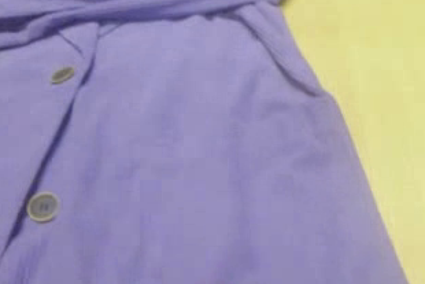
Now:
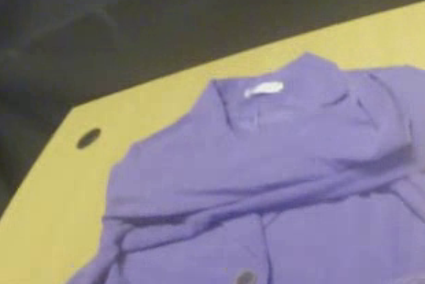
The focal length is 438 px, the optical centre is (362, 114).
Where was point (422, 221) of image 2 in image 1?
[260, 41]
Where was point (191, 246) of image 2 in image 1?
[21, 51]
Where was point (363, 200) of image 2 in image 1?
[206, 21]
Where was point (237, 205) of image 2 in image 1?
[81, 10]
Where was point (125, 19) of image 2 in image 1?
out of view
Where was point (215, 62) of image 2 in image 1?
out of view
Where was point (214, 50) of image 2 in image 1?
out of view
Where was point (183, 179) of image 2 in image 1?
out of view
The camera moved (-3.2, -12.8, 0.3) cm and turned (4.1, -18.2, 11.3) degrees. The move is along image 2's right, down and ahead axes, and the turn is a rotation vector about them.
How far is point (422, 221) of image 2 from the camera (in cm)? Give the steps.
In image 1: (260, 41)
Lens distortion: too large to triangulate
Estimated depth ≈ 33.2 cm
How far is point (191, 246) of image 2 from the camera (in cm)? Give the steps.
In image 1: (21, 51)
Lens distortion: too large to triangulate
Estimated depth ≈ 37.2 cm
